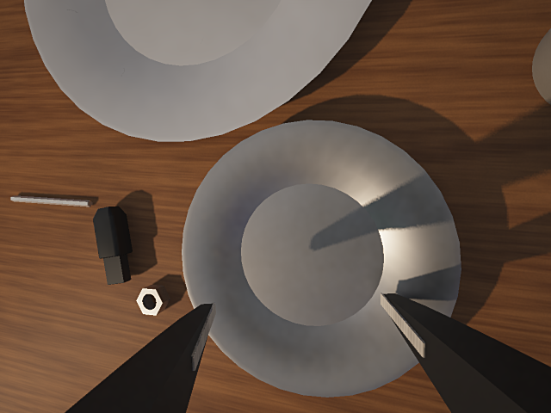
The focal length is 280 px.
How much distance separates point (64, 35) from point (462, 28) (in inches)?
9.02

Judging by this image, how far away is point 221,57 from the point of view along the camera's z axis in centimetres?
16.4

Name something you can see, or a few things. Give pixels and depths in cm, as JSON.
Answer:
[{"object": "plate", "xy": [318, 255], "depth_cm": 15.5}, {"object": "nut", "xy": [148, 302], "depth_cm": 18.2}, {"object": "plug", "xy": [113, 243], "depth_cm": 17.4}]

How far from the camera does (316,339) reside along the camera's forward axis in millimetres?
153

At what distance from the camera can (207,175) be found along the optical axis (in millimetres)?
156

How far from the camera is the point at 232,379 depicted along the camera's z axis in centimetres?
17.3

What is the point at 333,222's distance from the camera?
0.15 metres

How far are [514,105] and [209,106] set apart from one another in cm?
15.1

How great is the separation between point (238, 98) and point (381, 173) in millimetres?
84

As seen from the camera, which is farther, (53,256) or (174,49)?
(53,256)

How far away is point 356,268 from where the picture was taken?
5.90 inches

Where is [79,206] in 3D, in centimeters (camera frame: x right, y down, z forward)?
(-13.4, 0.0, 19.4)

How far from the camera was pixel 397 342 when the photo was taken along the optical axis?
13.8 centimetres

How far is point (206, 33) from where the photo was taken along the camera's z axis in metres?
0.17

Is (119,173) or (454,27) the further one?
(119,173)

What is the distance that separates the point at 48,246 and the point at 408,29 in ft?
0.87

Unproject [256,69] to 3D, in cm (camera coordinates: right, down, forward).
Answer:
(-1.0, -7.4, 15.3)

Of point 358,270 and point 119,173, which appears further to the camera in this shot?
point 119,173
